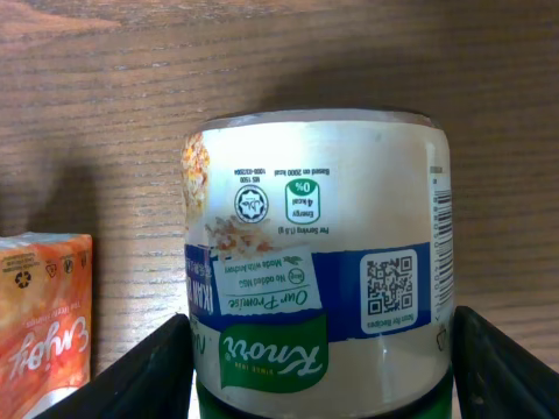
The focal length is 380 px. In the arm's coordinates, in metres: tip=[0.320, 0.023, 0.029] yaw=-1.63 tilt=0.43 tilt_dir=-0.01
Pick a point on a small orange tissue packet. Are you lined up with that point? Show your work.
Small orange tissue packet: pixel (18, 277)
Going straight down, the gripper lands at: (314, 346)
Offset right in the image ≈ -0.081 m
Offset up in the image ≈ 0.016 m
Image right, in the arm's axes = (cos(yaw), sin(yaw)) = (cos(-1.63), sin(-1.63)) = (-0.059, -0.998)
Image up, in the arm's axes = (-sin(yaw), cos(yaw)) = (0.998, -0.059)
Move = offset right · image right + offset up · image up = -0.081 · (-0.059, -0.998) + 0.016 · (0.998, -0.059) = (0.021, 0.080) m
Target = tip + move = (0.320, 0.023) + (0.021, 0.080) = (0.341, 0.103) m
Distance to move = √(0.021² + 0.080²) = 0.083 m
Lined up (within 0.02 m)? 0.083 ≥ 0.02, so no
